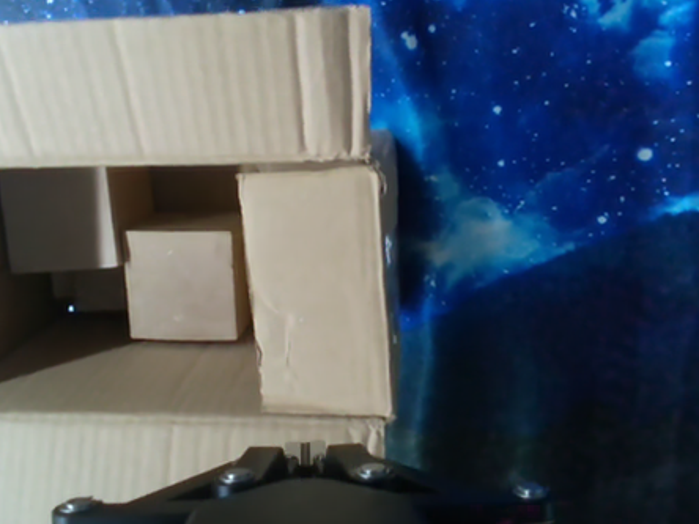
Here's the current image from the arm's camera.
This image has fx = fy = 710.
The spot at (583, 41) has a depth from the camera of 38 cm.
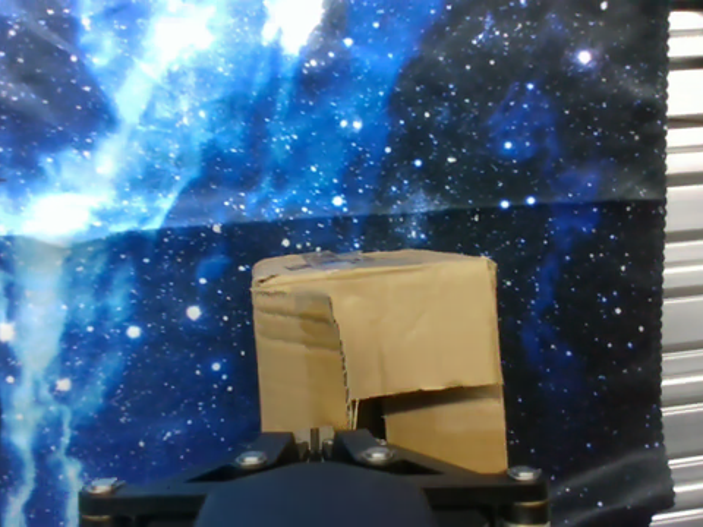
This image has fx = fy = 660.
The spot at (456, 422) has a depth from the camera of 32 cm.
